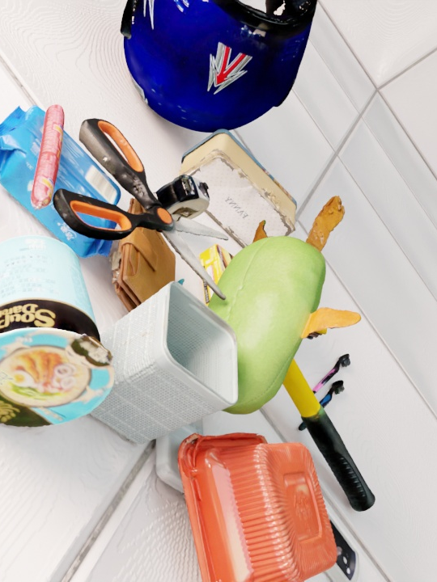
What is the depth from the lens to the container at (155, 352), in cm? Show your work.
Opposite edges: (167, 284), (166, 435)
True size parallel to the image plane ≈ 13.1 cm
Apparent size = √((167 − 166)² + (435 − 284)²) = 151 px
Focal length ≈ 740 px
Depth = focal length × true size / apparent size = 740 × 13.1 / 151 = 64.2 cm
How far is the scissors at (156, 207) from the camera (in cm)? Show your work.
Opposite edges: (55, 208), (214, 282)
True size parallel to the image plane ≈ 17.0 cm
Apparent size = √((214 − 55)² + (282 − 208)²) = 175 px
Depth = focal length × true size / apparent size = 740 × 17.0 / 175 = 71.9 cm
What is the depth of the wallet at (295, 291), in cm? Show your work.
Opposite edges: (296, 238), (296, 345)
True size parallel to the image plane ≈ 14.3 cm
Apparent size = 345 − 238 = 107 px
Depth = focal length × true size / apparent size = 740 × 14.3 / 107 = 98.9 cm
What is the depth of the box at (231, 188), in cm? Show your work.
Opposite edges: (200, 142), (287, 235)
True size parallel to the image plane ≈ 17.3 cm
Apparent size = √((287 − 200)² + (235 − 142)²) = 127 px
Depth = focal length × true size / apparent size = 740 × 17.3 / 127 = 100.8 cm
